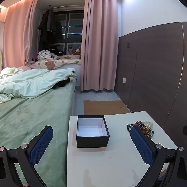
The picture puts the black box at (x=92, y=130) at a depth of 36 cm.
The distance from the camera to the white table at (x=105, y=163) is 22 cm.
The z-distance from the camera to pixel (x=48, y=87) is 73 cm.
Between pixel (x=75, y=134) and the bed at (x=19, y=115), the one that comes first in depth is pixel (x=75, y=134).
